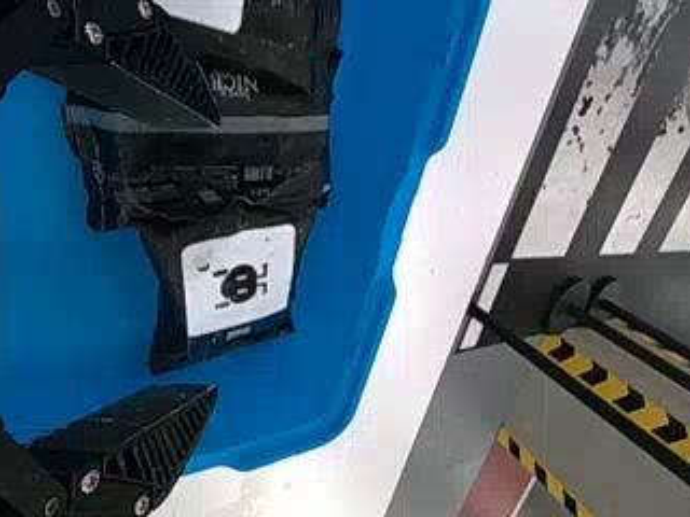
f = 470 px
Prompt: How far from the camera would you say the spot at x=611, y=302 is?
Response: Around 8 feet.

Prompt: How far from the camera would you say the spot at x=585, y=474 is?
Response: Around 7 feet.

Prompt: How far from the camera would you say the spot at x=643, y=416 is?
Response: Around 6 feet.

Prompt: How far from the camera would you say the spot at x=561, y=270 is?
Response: Around 7 feet.

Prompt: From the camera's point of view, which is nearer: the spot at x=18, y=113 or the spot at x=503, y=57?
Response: The spot at x=18, y=113.

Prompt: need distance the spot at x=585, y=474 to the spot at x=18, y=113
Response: Around 9 feet.

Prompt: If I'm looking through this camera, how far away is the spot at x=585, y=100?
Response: Around 5 feet.

